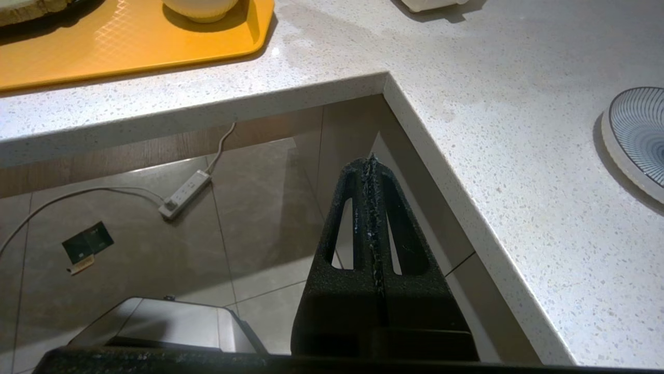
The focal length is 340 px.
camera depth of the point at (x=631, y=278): 29.8cm.
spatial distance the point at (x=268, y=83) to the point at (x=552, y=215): 32.4cm.
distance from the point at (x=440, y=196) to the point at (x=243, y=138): 113.9cm.
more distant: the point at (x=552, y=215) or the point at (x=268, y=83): The point at (x=268, y=83).
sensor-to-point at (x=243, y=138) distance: 138.9cm.
